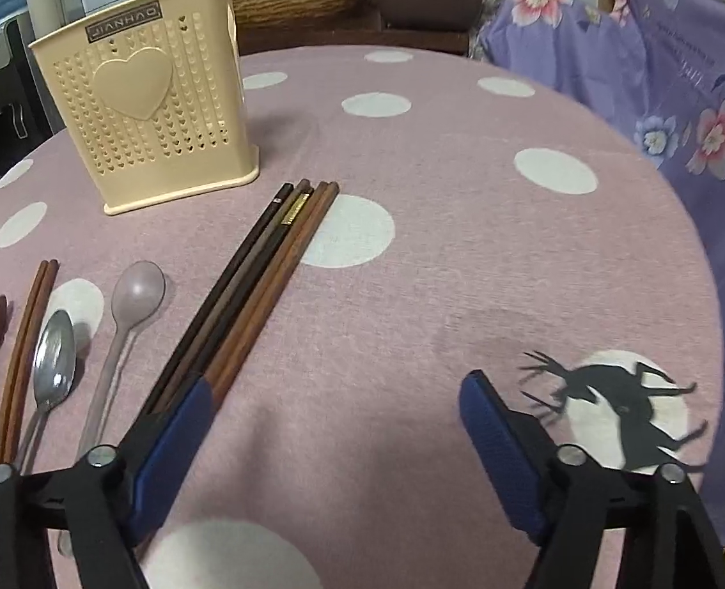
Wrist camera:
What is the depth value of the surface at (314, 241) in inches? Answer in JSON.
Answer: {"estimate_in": 9.0}
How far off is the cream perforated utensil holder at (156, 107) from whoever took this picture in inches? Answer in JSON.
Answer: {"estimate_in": 8.3}
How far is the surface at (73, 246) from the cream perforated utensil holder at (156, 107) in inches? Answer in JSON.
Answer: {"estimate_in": 5.0}
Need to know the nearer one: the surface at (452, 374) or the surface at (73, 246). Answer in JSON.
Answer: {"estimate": "surface at (452, 374)"}
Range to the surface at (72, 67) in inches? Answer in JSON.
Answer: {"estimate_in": 6.7}
